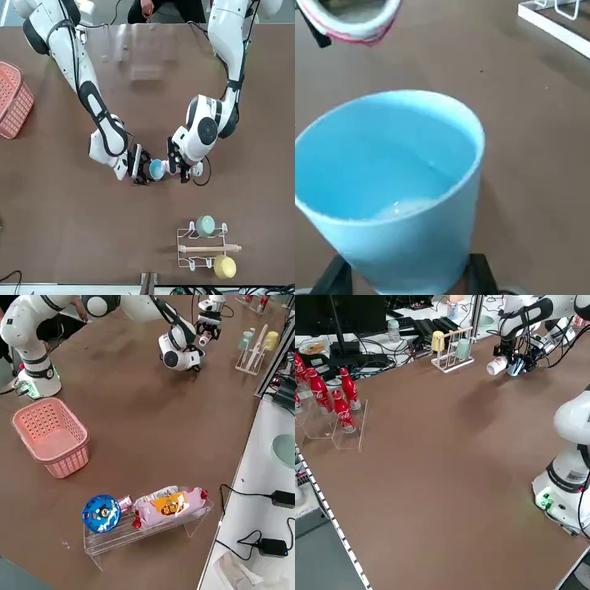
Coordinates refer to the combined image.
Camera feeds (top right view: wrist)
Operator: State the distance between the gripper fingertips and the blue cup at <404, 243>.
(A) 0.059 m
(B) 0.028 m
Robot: (A)
